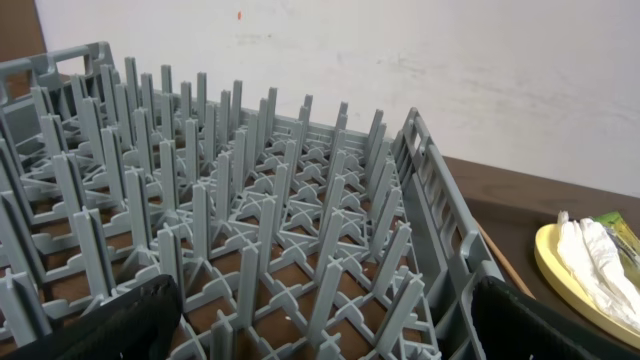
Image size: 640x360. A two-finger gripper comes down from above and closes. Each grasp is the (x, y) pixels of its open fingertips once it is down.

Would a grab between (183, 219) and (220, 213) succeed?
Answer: Yes

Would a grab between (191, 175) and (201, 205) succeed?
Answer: No

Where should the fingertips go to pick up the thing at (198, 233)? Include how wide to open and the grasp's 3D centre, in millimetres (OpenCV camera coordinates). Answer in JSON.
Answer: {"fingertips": [[177, 219], [224, 211]], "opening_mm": 37, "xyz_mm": [-97, 28, 262]}

